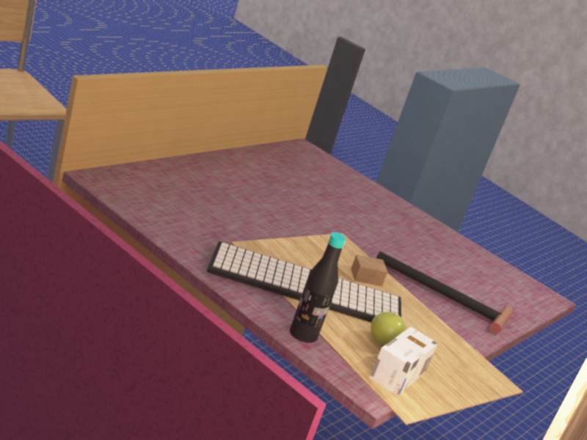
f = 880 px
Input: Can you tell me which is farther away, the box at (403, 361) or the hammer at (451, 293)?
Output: hammer
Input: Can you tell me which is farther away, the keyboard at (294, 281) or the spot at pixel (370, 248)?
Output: spot at pixel (370, 248)
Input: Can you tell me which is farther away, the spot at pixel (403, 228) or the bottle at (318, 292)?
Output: spot at pixel (403, 228)
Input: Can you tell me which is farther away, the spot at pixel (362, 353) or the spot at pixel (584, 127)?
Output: spot at pixel (584, 127)
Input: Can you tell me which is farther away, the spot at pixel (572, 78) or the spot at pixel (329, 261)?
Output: spot at pixel (572, 78)
